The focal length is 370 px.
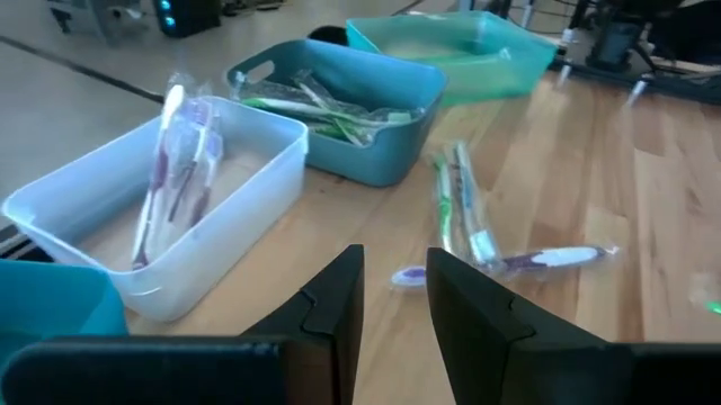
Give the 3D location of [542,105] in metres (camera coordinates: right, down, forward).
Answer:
(0.254, -0.142, 0.512)

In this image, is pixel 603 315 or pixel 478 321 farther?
pixel 603 315

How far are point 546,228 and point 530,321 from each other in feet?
0.977

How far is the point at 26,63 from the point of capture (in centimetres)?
261.4

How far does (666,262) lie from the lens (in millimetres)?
302

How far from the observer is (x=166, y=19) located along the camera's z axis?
3048 millimetres

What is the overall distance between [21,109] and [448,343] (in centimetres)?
295.5

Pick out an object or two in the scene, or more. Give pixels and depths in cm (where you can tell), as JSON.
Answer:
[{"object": "grey bin", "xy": [350, 107], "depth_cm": 38.4}, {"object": "clear bin", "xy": [249, 197]}]

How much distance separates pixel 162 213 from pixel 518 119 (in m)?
0.425

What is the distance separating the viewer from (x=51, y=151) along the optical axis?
183.3 cm

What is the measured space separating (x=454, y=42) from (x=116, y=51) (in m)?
3.218

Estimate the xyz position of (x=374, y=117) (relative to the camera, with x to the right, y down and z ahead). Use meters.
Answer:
(0.013, -0.095, 0.392)

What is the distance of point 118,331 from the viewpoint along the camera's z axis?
0.196m

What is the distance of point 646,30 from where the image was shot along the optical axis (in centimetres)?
54.4

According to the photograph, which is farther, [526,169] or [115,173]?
[526,169]

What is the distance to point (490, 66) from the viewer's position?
1.611ft

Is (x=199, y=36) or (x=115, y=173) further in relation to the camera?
(x=199, y=36)

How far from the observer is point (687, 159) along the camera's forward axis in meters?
0.422
